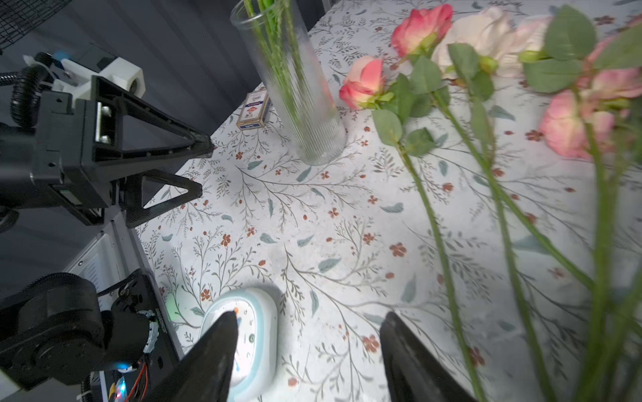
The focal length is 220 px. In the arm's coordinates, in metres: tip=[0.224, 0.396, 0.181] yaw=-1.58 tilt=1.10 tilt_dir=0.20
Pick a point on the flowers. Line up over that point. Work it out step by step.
Flowers: at (562, 128)
Where the gripper would land: (369, 343)
Gap right in the image ≈ 0.224 m
Gap up in the image ≈ 0.167 m
Image right, in the arm's axes = (cos(yaw), sin(yaw)) = (cos(-1.58), sin(-1.58)) = (-0.009, -1.000)
Image up, in the arm's axes = (-sin(yaw), cos(yaw)) = (1.000, -0.009)
Move = gap right × image right + gap up × image up = 0.224 × (-0.009, -1.000) + 0.167 × (1.000, -0.009) = (0.165, -0.226) m
Goal = tip + move = (0.224, 0.396) + (0.165, -0.226) = (0.389, 0.170) m
Distance to move = √(0.165² + (-0.226)²) = 0.280 m
Lined up before the move (within 0.02 m)? 0.280 ≥ 0.02, so no
